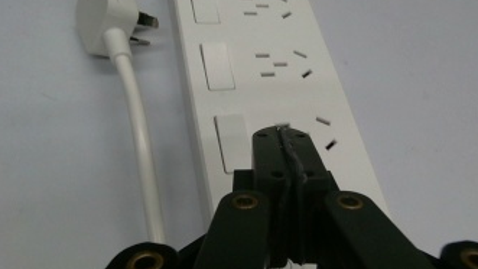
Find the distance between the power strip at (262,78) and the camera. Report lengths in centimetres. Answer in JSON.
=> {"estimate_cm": 16.6}
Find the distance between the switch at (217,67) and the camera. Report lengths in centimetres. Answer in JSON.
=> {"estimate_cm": 16.2}
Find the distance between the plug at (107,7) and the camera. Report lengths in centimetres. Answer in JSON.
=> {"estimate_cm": 14.8}
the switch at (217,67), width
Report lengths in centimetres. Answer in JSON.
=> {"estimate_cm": 1.3}
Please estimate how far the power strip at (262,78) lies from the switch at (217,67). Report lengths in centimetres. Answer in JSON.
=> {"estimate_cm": 2.4}
